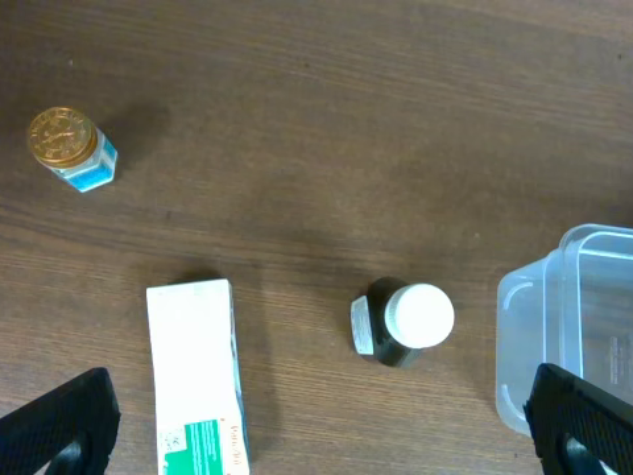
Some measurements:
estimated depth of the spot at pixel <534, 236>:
0.338 metres.
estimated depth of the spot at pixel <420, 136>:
0.352 metres.
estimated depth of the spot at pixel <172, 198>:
0.319 metres.
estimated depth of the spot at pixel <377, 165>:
0.342 metres.
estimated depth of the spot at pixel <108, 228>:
0.309 metres.
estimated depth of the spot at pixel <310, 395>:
0.291 metres.
